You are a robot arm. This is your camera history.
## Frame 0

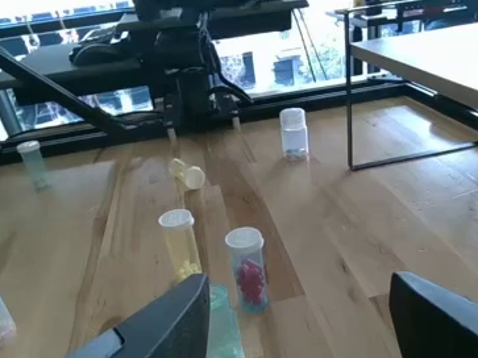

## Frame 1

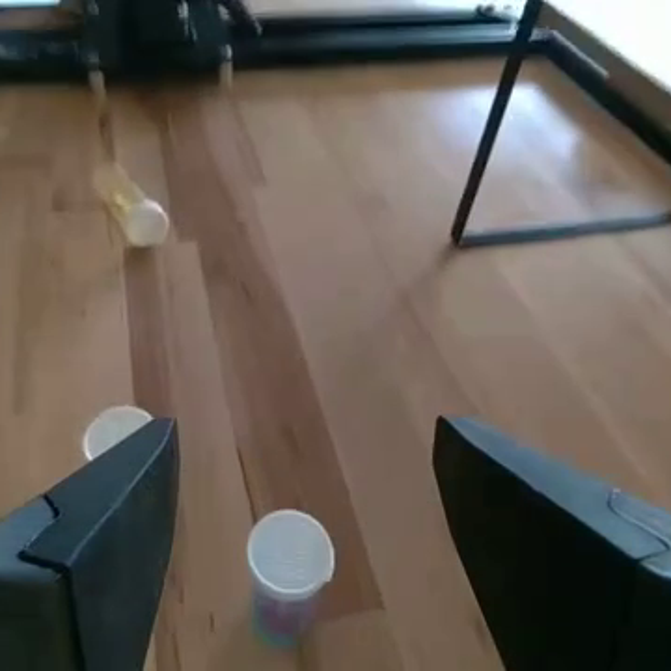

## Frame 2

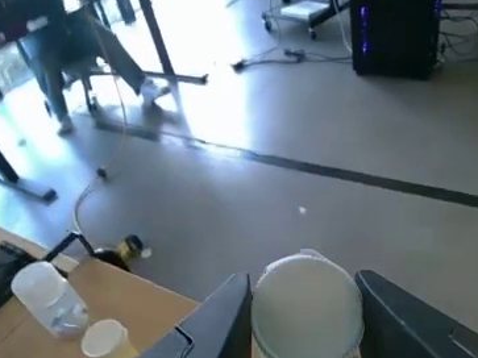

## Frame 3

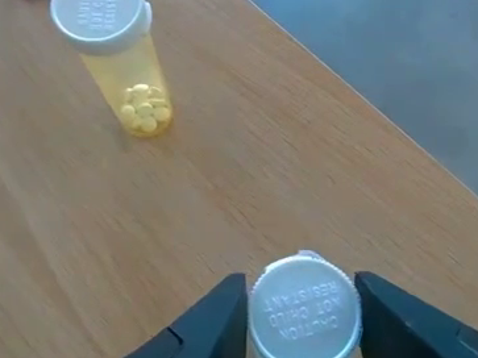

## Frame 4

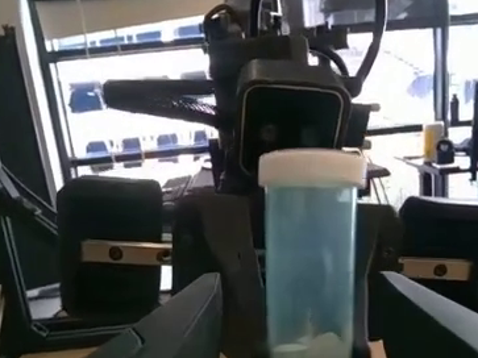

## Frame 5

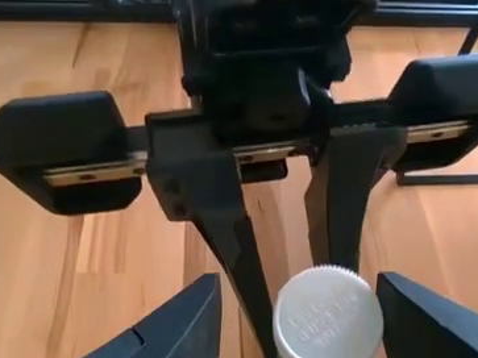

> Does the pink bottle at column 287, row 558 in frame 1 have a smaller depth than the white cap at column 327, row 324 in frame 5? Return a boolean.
False
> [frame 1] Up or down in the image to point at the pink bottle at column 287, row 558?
down
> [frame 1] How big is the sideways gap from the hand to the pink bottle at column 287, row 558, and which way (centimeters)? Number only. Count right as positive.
-0.2
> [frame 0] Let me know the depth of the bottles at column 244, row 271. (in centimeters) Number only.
31.0
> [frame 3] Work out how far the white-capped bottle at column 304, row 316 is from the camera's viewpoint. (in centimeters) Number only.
9.6
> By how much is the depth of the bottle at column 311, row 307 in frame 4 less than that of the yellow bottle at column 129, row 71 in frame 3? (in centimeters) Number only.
4.3
